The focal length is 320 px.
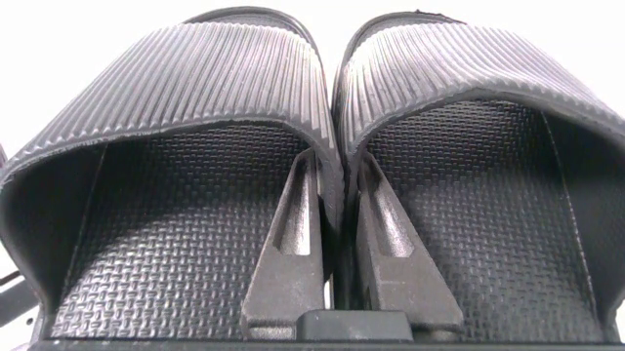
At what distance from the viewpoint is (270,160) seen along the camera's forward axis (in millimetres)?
119

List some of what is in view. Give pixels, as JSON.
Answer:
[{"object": "black slippers", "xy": [234, 107]}]
